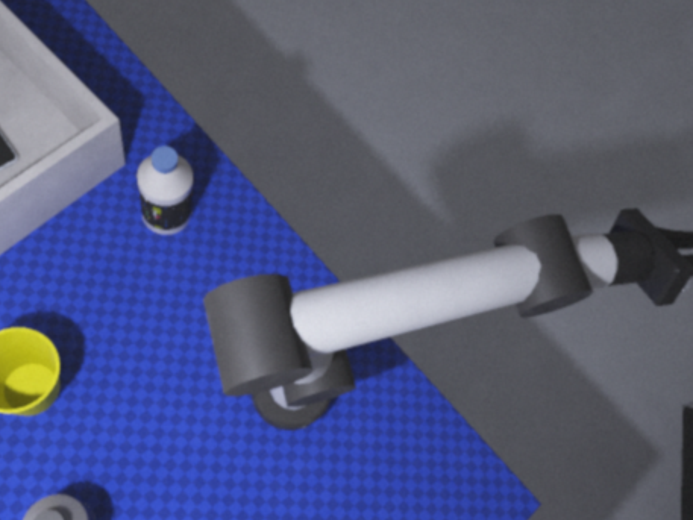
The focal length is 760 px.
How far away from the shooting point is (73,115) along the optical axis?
101.6 cm

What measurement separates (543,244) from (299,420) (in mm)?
382

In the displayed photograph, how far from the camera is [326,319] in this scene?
0.641 meters

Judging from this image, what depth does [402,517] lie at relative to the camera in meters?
0.952

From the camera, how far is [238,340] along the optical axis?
610mm

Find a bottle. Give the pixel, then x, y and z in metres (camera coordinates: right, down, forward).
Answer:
(166, 191), at (-0.217, -0.082, 0.912)

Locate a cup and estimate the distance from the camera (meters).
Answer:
(14, 372), 0.918 meters

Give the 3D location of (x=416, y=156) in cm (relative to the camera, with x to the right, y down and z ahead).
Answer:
(20.5, -30.3, 220.5)

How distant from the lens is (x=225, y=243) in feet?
3.384

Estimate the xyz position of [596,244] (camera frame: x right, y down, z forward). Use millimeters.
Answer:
(255, -16, 767)

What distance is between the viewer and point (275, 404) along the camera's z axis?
935 millimetres

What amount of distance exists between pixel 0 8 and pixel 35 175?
0.241 metres

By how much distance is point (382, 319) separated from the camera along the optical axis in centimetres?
66.4

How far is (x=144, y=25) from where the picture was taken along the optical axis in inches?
85.77
